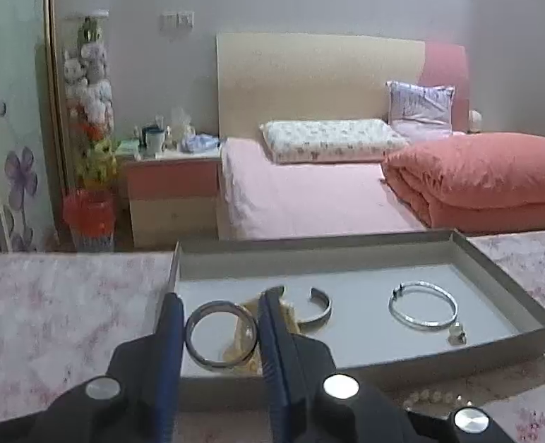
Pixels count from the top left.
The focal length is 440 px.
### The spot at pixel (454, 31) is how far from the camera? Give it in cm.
about 226.7 cm

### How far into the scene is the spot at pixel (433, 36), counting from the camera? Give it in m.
about 2.260 m

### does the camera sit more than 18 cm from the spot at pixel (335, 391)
no

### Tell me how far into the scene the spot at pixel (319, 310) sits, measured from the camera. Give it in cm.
about 39.7 cm

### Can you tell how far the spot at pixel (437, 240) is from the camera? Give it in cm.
about 49.0 cm

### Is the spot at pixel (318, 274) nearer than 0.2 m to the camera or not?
no

